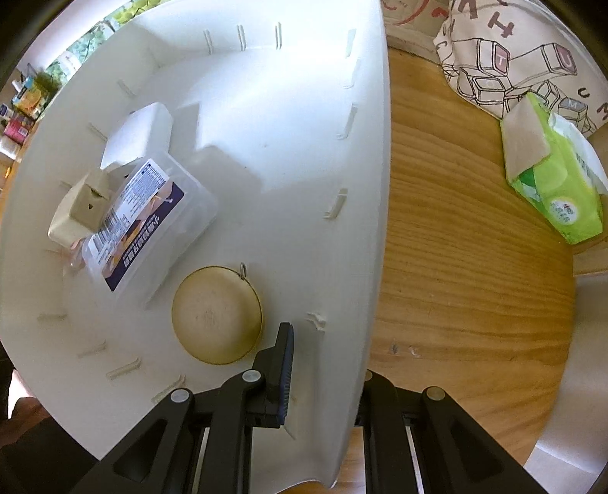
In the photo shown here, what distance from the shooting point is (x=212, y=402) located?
0.068 meters

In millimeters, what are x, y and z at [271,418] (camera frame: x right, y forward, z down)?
(-12, 66, 59)

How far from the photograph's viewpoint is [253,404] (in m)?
0.070

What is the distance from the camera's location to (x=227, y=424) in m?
0.055

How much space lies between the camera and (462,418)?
53 millimetres

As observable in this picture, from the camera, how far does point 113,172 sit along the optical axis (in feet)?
0.421

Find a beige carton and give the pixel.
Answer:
(79, 212)

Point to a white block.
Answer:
(138, 132)

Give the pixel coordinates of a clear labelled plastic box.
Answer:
(150, 224)

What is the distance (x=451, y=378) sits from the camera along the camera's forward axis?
0.435 feet

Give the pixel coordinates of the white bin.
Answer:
[365,212]

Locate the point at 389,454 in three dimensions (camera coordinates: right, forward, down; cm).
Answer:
(2.3, 4.2, 5.5)

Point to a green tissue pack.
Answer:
(554,182)

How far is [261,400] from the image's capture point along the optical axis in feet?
0.238

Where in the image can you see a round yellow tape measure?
(217, 314)

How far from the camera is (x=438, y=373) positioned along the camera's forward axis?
134mm
